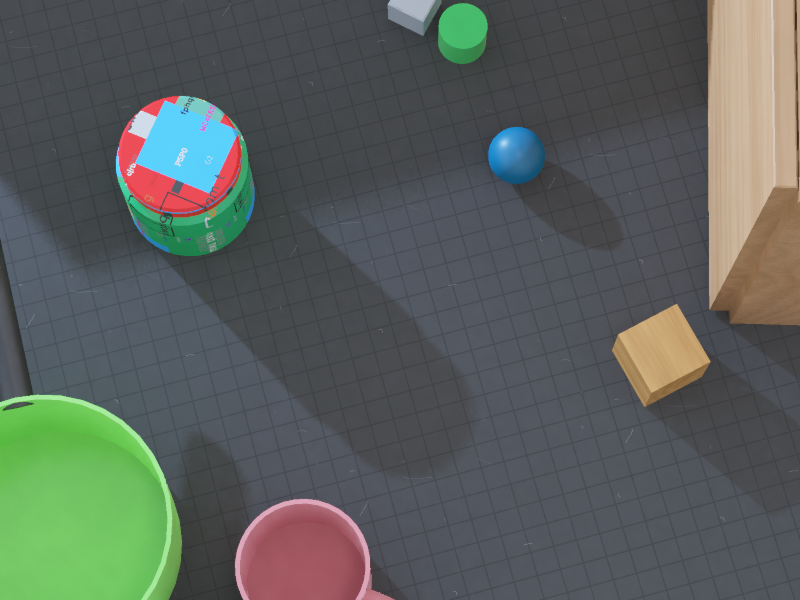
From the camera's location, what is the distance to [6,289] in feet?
4.831

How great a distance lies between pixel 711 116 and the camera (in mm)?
1592

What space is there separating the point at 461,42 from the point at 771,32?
0.320 m

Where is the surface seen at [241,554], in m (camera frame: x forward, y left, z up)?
(1.456, 0.102, -0.164)

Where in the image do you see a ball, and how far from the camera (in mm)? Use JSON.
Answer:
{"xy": [516, 155], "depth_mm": 1565}

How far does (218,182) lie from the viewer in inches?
58.91

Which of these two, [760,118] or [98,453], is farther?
[98,453]

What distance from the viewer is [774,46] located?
1326 millimetres

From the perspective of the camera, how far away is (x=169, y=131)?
150.6cm

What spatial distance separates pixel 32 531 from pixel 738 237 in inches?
20.17

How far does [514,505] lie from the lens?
1.541 m

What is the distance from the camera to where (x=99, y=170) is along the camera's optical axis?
1.602 metres

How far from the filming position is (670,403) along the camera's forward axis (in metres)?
1.559

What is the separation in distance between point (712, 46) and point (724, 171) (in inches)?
4.87

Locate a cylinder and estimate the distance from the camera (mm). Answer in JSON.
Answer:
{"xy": [462, 33], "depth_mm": 1598}

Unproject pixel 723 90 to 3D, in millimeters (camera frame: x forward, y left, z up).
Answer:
(1533, -219, 142)

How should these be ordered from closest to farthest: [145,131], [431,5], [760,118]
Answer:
1. [760,118]
2. [145,131]
3. [431,5]

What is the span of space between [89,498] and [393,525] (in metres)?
0.207
